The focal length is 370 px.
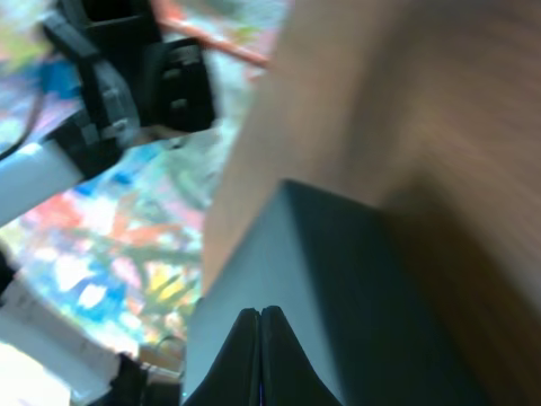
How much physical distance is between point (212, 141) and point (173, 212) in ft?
1.086

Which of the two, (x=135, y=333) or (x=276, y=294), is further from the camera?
(x=135, y=333)

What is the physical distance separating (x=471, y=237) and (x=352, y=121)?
0.649 feet

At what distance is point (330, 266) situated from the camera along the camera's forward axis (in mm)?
211

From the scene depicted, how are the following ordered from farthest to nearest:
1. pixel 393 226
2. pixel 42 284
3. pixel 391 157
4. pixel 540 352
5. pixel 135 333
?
pixel 135 333, pixel 42 284, pixel 391 157, pixel 393 226, pixel 540 352

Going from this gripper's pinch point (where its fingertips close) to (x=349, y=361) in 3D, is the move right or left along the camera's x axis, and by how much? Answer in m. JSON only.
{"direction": "right", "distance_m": 0.039}

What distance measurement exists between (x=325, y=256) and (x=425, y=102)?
14.6 centimetres

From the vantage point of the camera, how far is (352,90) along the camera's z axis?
391 millimetres

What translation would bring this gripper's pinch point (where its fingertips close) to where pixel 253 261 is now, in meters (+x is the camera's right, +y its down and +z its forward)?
(-0.009, 0.008, 0.173)

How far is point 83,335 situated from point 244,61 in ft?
2.784

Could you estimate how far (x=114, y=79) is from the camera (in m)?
0.234

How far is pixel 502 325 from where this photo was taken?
0.177m

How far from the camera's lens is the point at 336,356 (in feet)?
0.529

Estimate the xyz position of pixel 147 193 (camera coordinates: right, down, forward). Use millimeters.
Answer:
(-446, -35, 1303)

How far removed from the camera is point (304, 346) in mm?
175

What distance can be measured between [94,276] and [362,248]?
152.8cm

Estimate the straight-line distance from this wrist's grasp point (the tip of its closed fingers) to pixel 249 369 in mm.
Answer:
32

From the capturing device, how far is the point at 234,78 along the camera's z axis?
1.103 m

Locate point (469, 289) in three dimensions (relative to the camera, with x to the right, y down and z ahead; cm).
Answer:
(10.6, 4.6, 19.9)

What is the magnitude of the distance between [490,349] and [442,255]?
0.058 metres

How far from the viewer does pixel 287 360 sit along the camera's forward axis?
6.5 centimetres

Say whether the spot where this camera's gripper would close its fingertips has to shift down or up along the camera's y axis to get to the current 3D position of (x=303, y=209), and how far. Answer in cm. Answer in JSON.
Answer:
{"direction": "up", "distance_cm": 3.0}

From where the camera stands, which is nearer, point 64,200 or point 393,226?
point 393,226

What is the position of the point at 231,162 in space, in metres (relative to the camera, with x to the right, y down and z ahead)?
(-0.097, -0.099, 0.901)

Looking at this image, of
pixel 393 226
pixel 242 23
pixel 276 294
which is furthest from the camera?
pixel 242 23

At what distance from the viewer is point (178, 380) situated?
606mm

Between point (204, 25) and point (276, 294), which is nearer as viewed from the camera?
point (276, 294)
